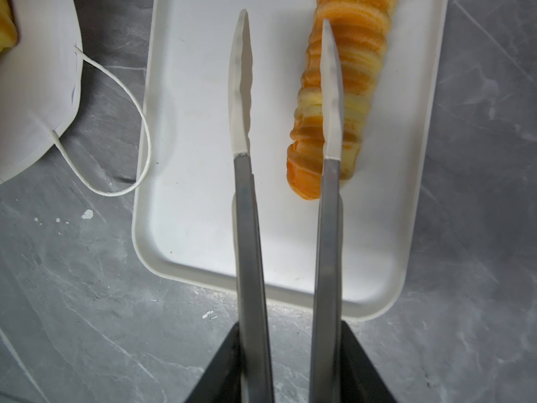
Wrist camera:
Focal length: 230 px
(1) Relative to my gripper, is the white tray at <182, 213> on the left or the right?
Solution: left
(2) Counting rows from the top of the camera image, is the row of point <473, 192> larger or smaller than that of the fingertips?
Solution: smaller
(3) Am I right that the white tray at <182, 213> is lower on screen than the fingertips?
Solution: no
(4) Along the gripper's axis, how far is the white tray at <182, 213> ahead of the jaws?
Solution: 116 millimetres
